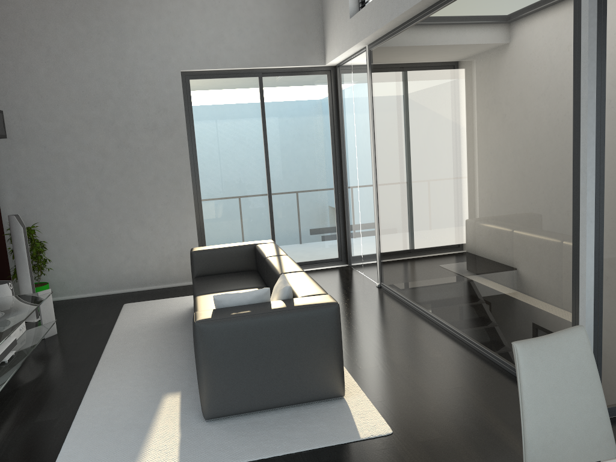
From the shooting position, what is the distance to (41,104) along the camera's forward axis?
6.29m

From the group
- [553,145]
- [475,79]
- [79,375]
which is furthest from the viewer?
[79,375]

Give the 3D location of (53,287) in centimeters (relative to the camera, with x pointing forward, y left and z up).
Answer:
(660, 314, -70)

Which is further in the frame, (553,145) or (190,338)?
(190,338)

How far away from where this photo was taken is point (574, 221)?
293 centimetres

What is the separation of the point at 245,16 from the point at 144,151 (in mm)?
2103

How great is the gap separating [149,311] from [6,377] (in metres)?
1.97

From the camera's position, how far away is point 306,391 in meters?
3.39

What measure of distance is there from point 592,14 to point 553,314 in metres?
1.67

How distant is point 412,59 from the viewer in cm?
474

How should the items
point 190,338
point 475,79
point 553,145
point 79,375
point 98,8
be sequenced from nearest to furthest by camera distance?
point 553,145, point 475,79, point 79,375, point 190,338, point 98,8

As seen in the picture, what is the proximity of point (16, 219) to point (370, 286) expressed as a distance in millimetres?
3906

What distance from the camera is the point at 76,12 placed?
6246mm

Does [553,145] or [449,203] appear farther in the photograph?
[449,203]

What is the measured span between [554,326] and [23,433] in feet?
10.9

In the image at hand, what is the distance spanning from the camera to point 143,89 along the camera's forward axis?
652 centimetres

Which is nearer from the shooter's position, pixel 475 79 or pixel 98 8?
pixel 475 79

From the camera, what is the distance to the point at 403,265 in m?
5.42

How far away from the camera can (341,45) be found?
621 centimetres

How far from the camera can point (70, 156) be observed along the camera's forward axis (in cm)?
644

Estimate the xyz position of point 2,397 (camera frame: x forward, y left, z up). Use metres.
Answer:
(3.88, 2.22, -1.21)

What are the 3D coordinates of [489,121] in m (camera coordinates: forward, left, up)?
(3.64, -1.24, 0.75)

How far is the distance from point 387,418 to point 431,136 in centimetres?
241
